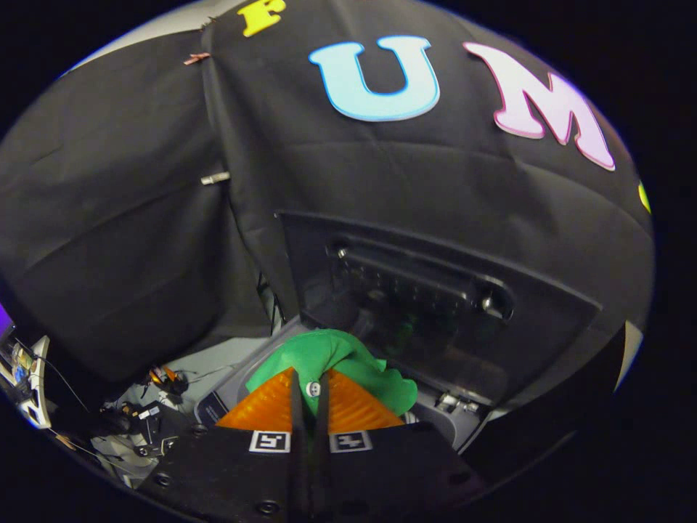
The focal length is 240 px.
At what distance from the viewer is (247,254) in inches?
37.40

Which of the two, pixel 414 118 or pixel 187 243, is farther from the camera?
pixel 187 243

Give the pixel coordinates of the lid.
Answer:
[460, 304]

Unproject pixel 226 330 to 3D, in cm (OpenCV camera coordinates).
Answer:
(-60.5, 39.5, 103.2)

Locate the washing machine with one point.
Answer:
(452, 422)

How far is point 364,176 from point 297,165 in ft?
0.73

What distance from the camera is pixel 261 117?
596 millimetres

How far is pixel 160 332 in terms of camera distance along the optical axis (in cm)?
74.9

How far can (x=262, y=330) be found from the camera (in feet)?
3.49

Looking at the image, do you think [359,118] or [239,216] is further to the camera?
[239,216]

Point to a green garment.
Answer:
(351, 359)

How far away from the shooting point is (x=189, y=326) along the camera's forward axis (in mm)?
867

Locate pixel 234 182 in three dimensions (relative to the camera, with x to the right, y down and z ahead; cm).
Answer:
(-41.9, -34.9, 77.8)

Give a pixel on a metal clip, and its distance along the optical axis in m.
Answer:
[215, 177], 0.740 m

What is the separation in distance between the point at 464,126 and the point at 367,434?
0.57 m

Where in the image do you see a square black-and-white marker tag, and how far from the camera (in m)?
(268, 441), 0.056 m

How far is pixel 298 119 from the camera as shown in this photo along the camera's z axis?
0.56 metres

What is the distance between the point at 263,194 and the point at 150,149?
482 millimetres

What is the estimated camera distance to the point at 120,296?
1.886 ft

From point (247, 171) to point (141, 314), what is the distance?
0.79 meters

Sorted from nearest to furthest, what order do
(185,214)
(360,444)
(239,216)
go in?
(360,444) → (185,214) → (239,216)

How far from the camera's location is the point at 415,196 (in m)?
0.55
